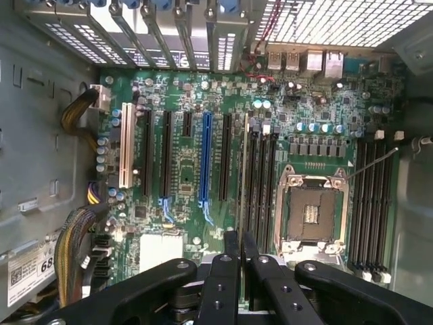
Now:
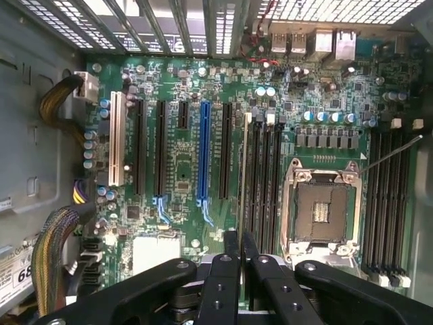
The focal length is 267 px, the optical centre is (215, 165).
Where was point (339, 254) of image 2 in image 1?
[328, 252]
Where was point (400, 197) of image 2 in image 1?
[383, 201]
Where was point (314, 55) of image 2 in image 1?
[306, 72]
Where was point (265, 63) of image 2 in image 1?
[262, 79]
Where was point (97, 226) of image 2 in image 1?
[108, 224]
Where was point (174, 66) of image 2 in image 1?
[179, 79]
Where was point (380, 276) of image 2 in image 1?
[364, 273]
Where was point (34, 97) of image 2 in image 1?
[56, 109]
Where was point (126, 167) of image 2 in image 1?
[135, 171]
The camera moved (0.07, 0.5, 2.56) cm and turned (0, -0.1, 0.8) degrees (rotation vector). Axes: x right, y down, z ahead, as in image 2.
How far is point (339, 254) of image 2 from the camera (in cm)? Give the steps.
In image 1: (328, 252)
Lens distortion: small
Without the rotation = (328, 252) rotated by (0, 0.1, -0.8) degrees = (330, 250)
Shift in x = 330 - 339 = -9 px, too small to triangulate
Depth by eye ≈ 25.6 cm
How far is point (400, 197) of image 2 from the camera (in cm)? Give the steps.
In image 1: (383, 201)
Lens distortion: small
Without the rotation = (383, 201) rotated by (0, 0.1, -0.8) degrees = (384, 199)
Shift in x = 384 - 400 = -16 px
Pixels from centre = 384 - 215 = 169 px
Depth = (focal length * move right - pixels from centre * move ahead) / shift = (267 * 0.07 - 169 * 2.56) / (-16) = (18.69 - 432.64) / (-16) = -413.95 / (-16) = 25.9 cm
